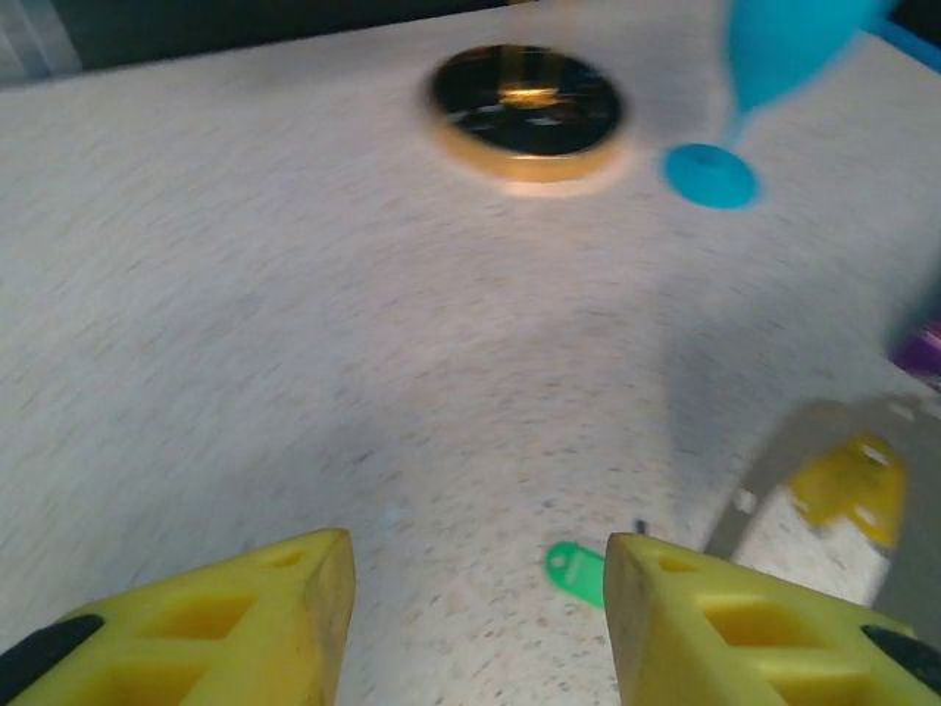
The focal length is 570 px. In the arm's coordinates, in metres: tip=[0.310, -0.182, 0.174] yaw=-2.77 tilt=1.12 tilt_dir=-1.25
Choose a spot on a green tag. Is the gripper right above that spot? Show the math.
Green tag: at (574, 567)
Going straight down, the gripper lands at: (438, 687)
Gap right in the image ~ 0.058 m
Gap up in the image ~ 0.048 m
Image right, in the arm's axes = (cos(yaw), sin(yaw)) = (cos(-2.77), sin(-2.77)) = (-0.932, -0.363)
Image up, in the arm's axes = (-sin(yaw), cos(yaw)) = (0.363, -0.932)
Move = gap right * image right + gap up * image up = 0.058 * (-0.932, -0.363) + 0.048 * (0.363, -0.932) = (-0.037, -0.066) m
Goal = tip + move = (0.310, -0.182) + (-0.037, -0.066) = (0.273, -0.248) m
Distance to move = sqrt((-0.037)**2 + (-0.066)**2) = 0.076 m
Lined up (within 0.02 m)? 0.076 >= 0.02, so no
